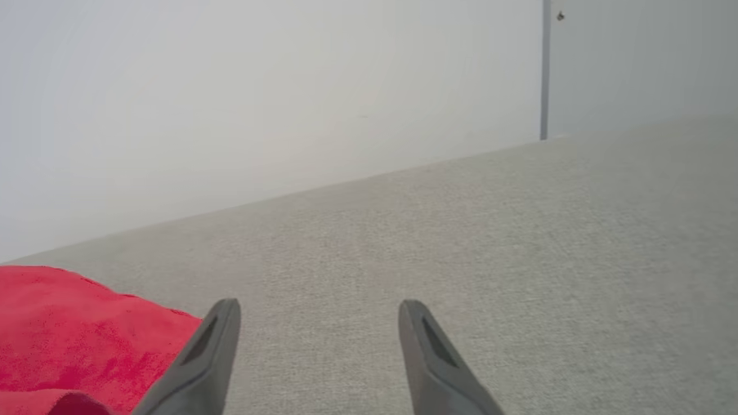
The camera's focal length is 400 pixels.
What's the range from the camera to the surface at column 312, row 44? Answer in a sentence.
I'd say 22.4 inches.
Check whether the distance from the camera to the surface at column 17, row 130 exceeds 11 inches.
Yes
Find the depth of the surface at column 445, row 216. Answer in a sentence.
The camera is 12.9 inches from the surface at column 445, row 216.
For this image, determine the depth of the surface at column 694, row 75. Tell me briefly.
26.1 inches, roughly.
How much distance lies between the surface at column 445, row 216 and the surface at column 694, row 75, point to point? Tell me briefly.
Approximately 22.4 inches.
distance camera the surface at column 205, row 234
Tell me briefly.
Around 15.5 inches.
